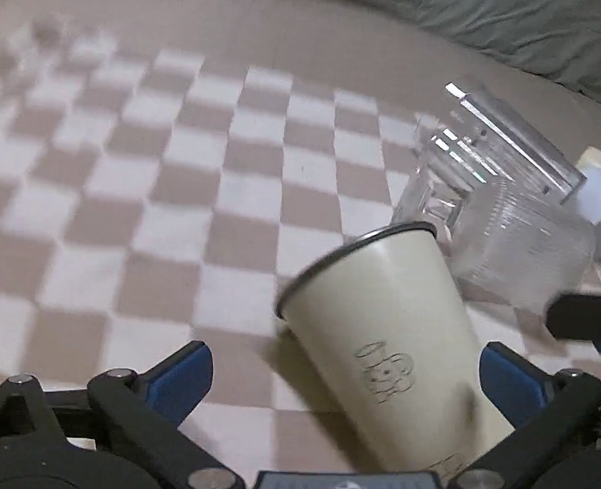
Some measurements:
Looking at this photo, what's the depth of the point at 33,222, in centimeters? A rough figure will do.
It's roughly 22 centimeters from the lens.

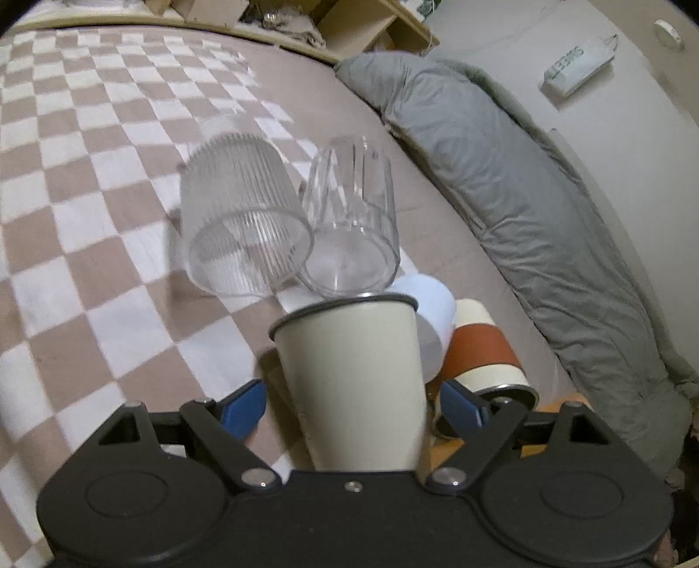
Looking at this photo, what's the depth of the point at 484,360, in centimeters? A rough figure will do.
It's roughly 22 centimeters from the lens.

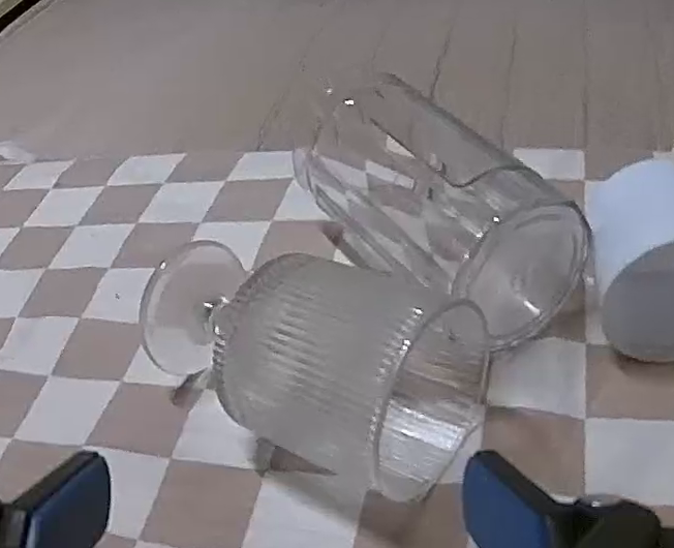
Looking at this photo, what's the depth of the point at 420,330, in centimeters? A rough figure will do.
It's roughly 24 centimeters from the lens.

